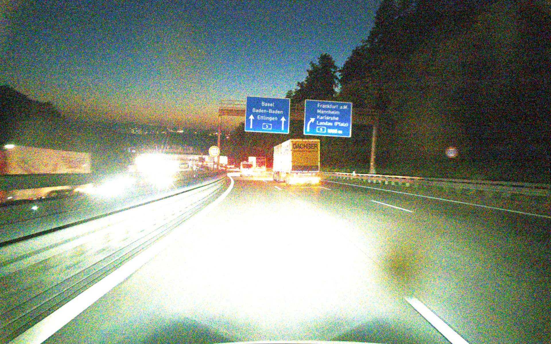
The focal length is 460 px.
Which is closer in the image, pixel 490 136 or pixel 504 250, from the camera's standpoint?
pixel 504 250

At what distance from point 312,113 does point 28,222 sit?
51.2 m

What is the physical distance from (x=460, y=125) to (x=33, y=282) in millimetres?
38680

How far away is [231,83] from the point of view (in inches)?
2135

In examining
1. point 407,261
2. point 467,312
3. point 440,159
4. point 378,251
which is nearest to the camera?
point 467,312

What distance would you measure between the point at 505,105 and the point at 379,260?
3149 cm

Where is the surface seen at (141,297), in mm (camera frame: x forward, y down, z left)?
(5571, 1478, 1662)

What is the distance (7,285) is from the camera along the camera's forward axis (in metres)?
5.49

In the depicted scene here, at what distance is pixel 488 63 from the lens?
60033mm

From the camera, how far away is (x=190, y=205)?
61.8 feet

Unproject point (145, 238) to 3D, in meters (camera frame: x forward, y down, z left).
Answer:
(10.43, 1.48, 3.03)

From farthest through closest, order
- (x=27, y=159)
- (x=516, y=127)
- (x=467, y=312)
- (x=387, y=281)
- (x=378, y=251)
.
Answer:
(x=516, y=127) > (x=27, y=159) > (x=378, y=251) > (x=387, y=281) > (x=467, y=312)

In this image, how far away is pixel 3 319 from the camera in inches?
190

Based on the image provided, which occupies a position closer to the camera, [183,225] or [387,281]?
[387,281]

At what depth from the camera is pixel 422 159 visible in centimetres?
4336

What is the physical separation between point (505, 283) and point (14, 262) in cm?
610

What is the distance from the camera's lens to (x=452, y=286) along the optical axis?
20.1 feet

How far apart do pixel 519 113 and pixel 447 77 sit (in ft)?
85.7

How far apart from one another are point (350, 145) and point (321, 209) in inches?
2292

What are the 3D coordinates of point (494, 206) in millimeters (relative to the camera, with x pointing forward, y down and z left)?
(18974, 1449, -8797)

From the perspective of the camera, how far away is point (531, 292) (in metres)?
5.80

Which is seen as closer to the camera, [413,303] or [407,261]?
[413,303]

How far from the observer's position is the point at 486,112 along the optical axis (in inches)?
1410
